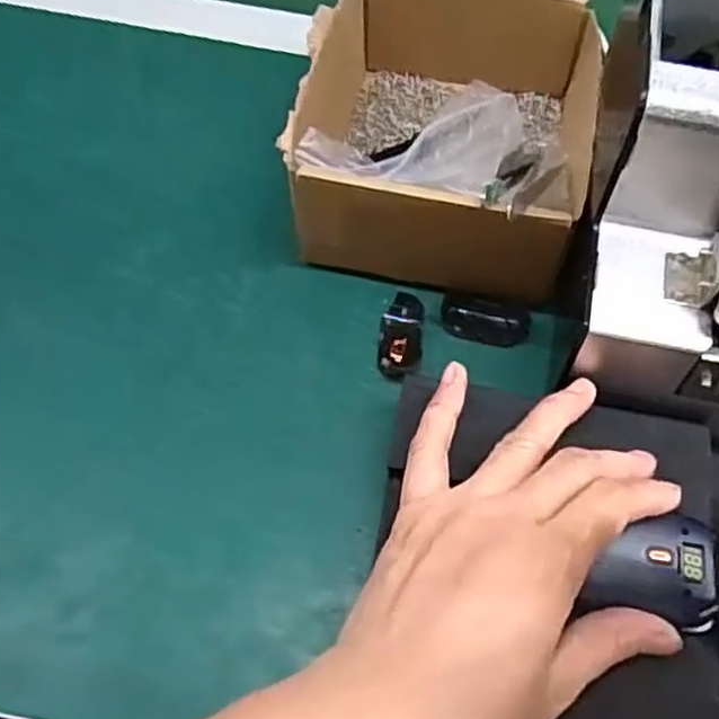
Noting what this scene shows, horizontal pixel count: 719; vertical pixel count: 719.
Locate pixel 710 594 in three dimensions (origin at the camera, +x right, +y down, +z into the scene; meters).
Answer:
(0.131, 0.088, 0.287)

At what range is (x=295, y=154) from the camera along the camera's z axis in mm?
371

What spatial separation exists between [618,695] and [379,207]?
0.770 feet

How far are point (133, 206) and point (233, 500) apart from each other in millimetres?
202

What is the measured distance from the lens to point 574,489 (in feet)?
0.914

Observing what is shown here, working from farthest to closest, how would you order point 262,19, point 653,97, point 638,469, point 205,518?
1. point 262,19
2. point 205,518
3. point 638,469
4. point 653,97

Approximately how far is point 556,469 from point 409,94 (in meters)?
0.291

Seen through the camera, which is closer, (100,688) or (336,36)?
(100,688)

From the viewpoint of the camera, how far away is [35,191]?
18.49 inches

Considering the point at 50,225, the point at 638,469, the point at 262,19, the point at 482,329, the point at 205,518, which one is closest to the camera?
the point at 638,469

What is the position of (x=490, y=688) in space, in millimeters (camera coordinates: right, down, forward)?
(41, 102, 242)

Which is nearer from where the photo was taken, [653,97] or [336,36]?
[653,97]

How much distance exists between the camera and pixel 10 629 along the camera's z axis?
0.331m

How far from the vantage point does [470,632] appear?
246mm

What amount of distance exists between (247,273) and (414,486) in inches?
7.23

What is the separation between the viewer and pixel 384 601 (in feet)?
0.884

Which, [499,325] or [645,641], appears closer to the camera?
[645,641]

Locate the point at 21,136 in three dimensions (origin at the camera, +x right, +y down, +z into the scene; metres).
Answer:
(-0.210, -0.139, 0.496)

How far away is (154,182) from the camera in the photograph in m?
0.478

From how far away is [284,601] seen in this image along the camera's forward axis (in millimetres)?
334

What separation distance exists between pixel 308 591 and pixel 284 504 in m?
0.040

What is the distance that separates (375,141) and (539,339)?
0.531 ft

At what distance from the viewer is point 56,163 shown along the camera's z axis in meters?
0.484
